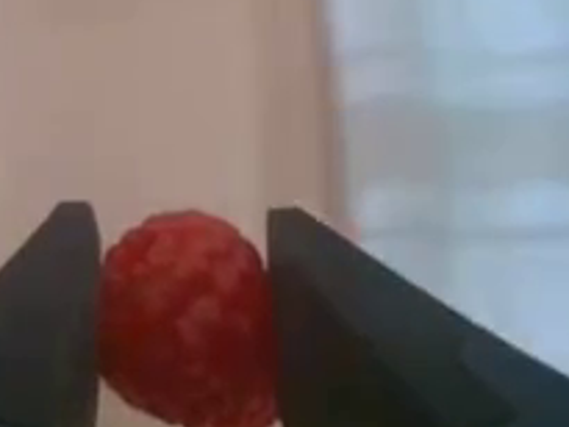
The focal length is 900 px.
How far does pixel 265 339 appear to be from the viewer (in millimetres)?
104

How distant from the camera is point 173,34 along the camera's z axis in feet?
0.696

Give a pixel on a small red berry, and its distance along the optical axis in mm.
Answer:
[184, 350], 101 mm

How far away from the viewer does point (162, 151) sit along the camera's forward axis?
0.204 metres

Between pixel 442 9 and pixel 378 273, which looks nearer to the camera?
pixel 378 273

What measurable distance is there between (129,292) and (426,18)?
5.50 inches

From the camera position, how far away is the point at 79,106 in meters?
0.203

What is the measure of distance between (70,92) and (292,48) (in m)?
0.054

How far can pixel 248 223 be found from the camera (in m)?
0.204

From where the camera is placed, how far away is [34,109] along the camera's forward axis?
201mm

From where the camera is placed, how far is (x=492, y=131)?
21.5 cm

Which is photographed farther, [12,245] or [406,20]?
[406,20]

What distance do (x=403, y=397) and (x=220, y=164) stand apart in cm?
13.9

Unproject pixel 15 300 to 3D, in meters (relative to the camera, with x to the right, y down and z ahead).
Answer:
(-0.024, 0.008, 0.077)

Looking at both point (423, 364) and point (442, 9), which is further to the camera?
point (442, 9)

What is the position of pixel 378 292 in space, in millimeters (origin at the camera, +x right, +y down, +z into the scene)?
(8, 7, 87)

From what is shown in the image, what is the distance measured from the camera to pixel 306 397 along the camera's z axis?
9.2cm
